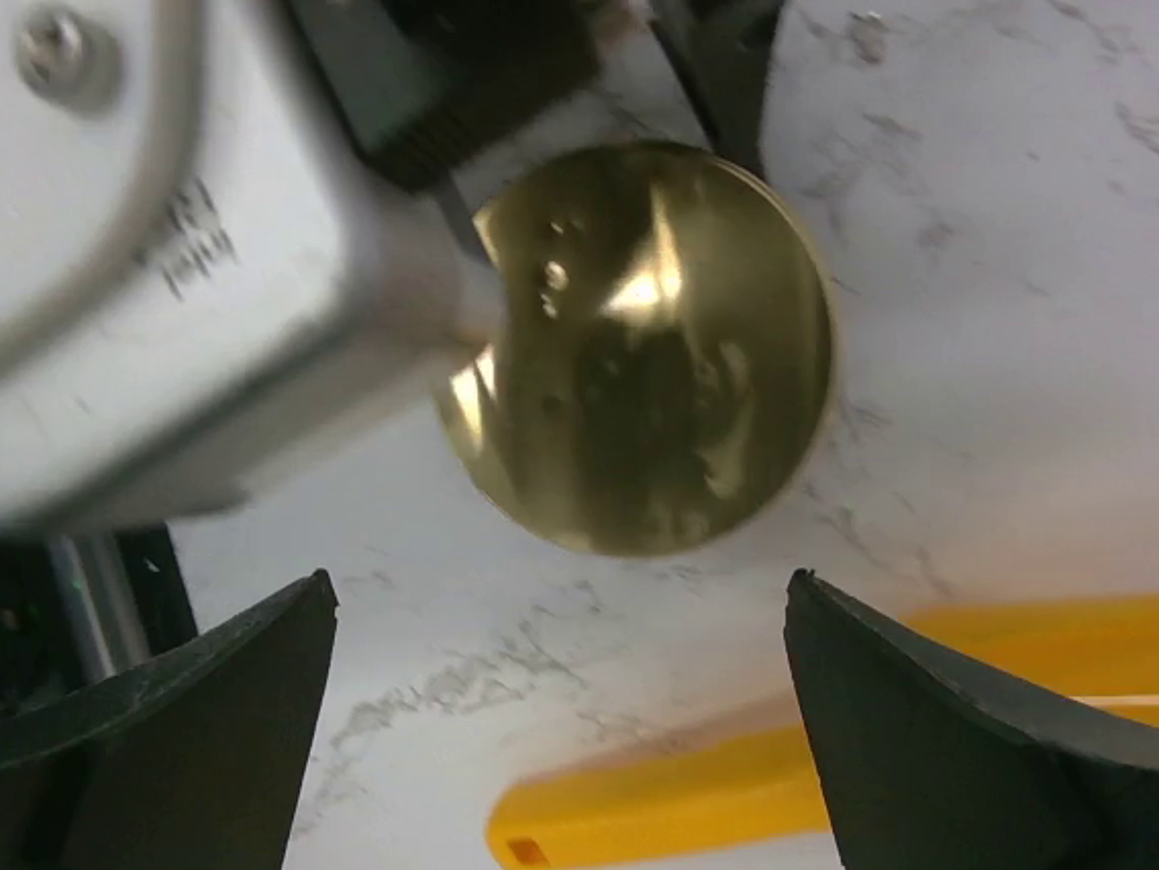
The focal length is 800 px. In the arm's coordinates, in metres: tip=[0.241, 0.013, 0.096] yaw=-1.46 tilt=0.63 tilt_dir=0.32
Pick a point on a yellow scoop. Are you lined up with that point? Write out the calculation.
Yellow scoop: at (1139, 658)
Spot straight below the gripper: (574, 561)
Gap right in the image: about 0.124 m
Gap up in the image: about -0.022 m
Image right, in the arm's axes = (cos(yaw), sin(yaw)) = (cos(-1.46), sin(-1.46)) = (0.111, -0.994)
Image up, in the arm's axes = (-sin(yaw), cos(yaw)) = (0.994, 0.111)
Move = gap right * image right + gap up * image up = 0.124 * (0.111, -0.994) + (-0.022) * (0.994, 0.111) = (-0.008, -0.126) m
Goal = tip + move = (0.241, 0.013) + (-0.008, -0.126) = (0.233, -0.113) m
Distance to move = sqrt((-0.008)^2 + (-0.126)^2) = 0.126 m
Lined up (within 0.02 m)? 0.126 >= 0.02, so no
